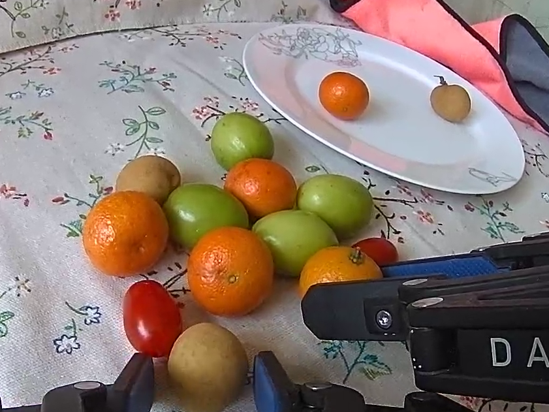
For my lab report, what is the width of the small orange fruit located at <230, 263>?
(1) 1.9 cm
(2) 3.1 cm
(3) 0.6 cm
(4) 1.1 cm
-> (2)
Which is farther away in this picture, the small orange fruit located at <230, 263> or the white plate?
(1) the small orange fruit
(2) the white plate
-> (2)
From the camera, how far is the green fruit located at <292, 234>?
(1) 12.7 cm
(2) 19.1 cm
-> (2)
